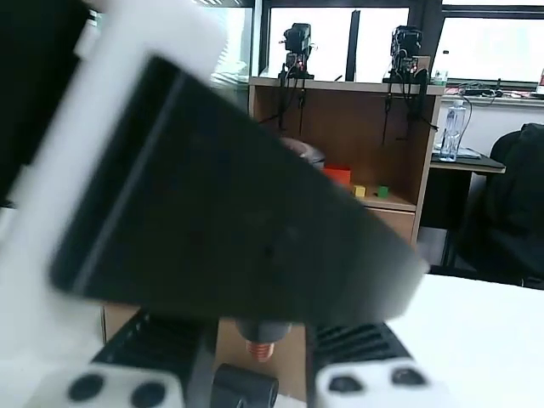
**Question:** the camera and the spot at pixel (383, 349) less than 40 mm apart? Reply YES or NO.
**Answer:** NO

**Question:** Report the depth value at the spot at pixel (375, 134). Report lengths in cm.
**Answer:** 173.7 cm or so.

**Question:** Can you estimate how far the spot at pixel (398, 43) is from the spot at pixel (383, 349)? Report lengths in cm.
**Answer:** I get 128.1 cm.

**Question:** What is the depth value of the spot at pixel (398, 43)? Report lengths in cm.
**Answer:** Its depth is about 119.9 cm.

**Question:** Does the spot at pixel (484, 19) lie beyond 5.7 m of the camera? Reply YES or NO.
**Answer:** NO

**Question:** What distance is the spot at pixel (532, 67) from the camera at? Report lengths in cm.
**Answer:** Approximately 254.7 cm.

